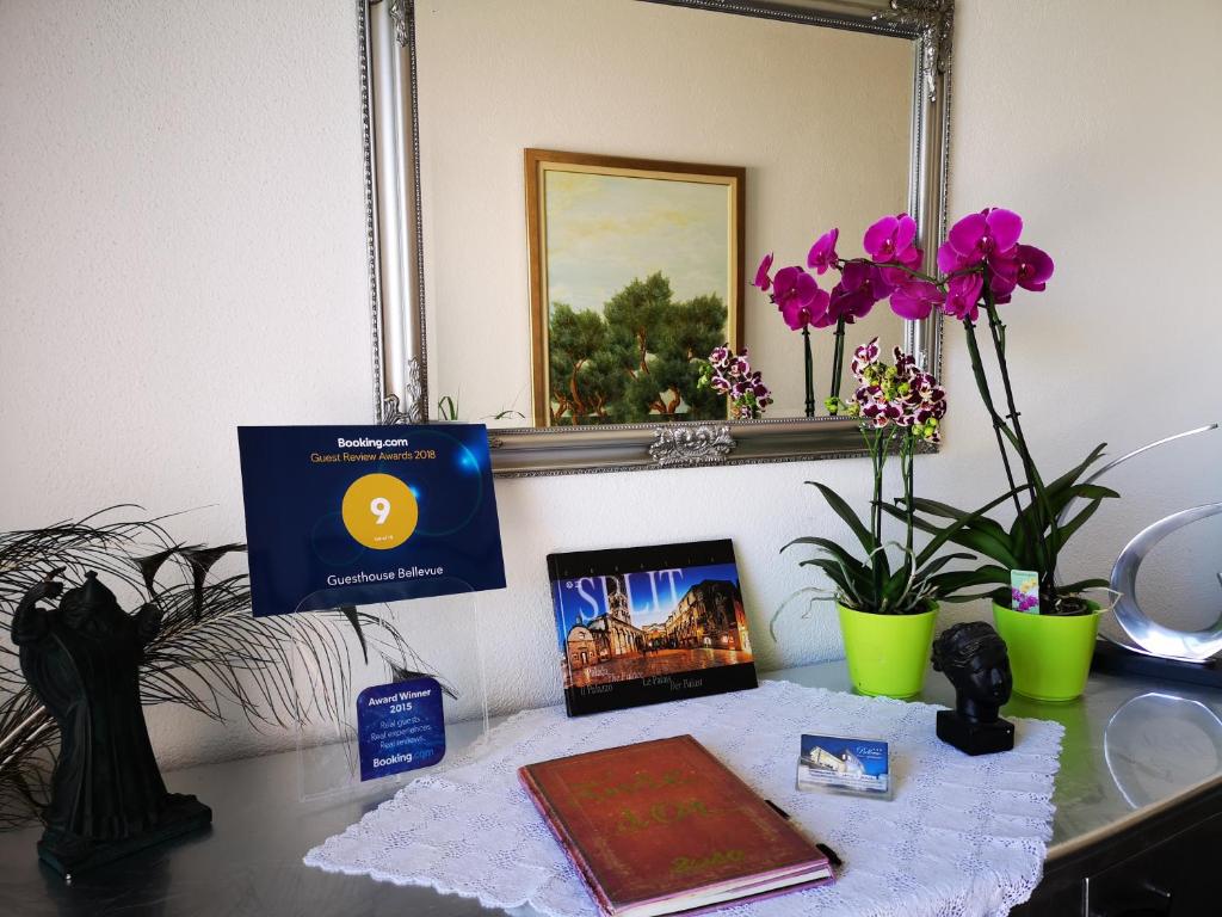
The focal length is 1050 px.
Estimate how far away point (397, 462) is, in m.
0.968
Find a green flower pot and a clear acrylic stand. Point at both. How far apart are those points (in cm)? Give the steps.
Green flower pot: at (1049, 651), depth ≈ 108.4 cm
Clear acrylic stand: at (387, 663), depth ≈ 100.3 cm
Gap across the image ≈ 66.4 cm
Depth gap = 108.4 - 100.3 = 8.1 cm
Distance = √(gap across the image² + depth gap²) = √(66.4² + 8.1²) = 66.9 cm
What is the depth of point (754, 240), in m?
1.131
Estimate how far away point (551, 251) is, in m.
1.042
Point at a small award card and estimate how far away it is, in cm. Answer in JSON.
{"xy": [366, 514], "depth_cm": 95.3}
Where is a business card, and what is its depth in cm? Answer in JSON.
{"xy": [845, 765], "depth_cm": 89.4}
